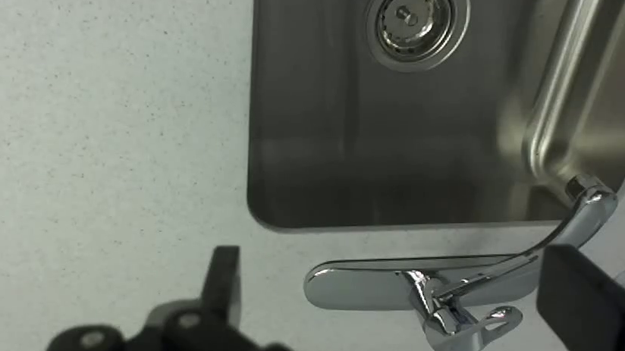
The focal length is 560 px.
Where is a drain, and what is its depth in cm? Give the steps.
Location: (420, 1)
Edges: (369, 20), (468, 20)
Size in pixels = 468 - 369 = 99 px
Physical size ≈ 11.1 cm
Distance = focal length · physical size / size in pixels = 560 · 11.1 / 99 = 62.8 cm
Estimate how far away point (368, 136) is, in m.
0.65
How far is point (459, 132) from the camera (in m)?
0.66
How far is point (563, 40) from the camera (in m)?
0.61
